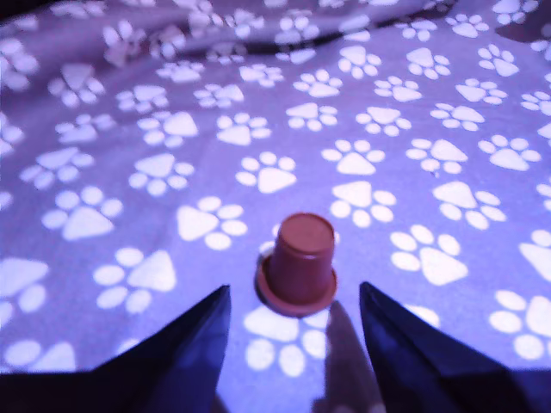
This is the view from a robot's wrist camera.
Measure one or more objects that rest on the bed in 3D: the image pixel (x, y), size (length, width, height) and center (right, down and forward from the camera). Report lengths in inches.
1. small terracotta pot: [299, 279], [1.0, 0.9, 1.2], [0.3, 0.9, 5.5] in

